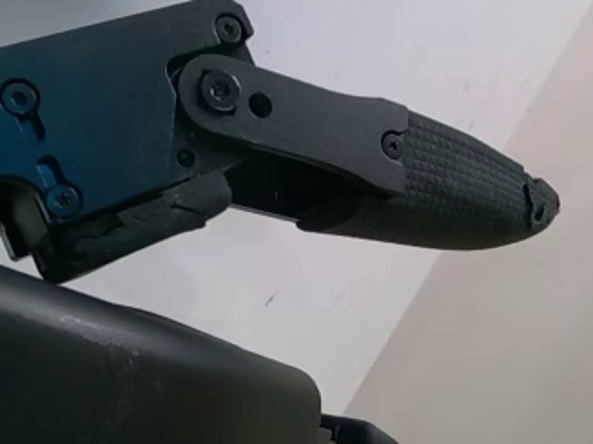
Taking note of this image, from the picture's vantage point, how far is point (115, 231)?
0.082 meters

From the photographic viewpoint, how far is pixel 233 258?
0.333 metres

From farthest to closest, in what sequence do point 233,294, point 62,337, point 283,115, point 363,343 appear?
1. point 363,343
2. point 233,294
3. point 283,115
4. point 62,337

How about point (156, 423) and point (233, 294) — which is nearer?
point (156, 423)

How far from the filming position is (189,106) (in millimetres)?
86

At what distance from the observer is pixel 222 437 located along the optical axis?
76 millimetres

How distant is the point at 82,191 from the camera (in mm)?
78

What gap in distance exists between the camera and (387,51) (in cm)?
37.5

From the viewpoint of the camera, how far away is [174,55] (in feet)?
0.283

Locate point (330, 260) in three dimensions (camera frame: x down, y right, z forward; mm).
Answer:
(21, 19, 407)

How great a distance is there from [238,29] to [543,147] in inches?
31.28

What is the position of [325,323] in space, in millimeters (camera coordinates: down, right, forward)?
(60, 17, 428)

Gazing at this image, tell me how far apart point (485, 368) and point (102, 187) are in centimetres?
68.4

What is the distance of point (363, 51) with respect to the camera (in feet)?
1.172

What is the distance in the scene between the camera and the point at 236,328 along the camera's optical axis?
0.356 metres

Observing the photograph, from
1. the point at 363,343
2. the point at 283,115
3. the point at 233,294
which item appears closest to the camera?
the point at 283,115

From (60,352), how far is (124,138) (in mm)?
28

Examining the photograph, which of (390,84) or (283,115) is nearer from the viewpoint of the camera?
(283,115)

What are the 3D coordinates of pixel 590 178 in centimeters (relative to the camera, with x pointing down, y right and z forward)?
(-4.8, 32.2, 79.0)

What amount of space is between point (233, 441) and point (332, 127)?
0.139 feet

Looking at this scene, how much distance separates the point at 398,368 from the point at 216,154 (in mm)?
683

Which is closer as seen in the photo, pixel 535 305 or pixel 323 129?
pixel 323 129

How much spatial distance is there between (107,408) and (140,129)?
0.033 metres
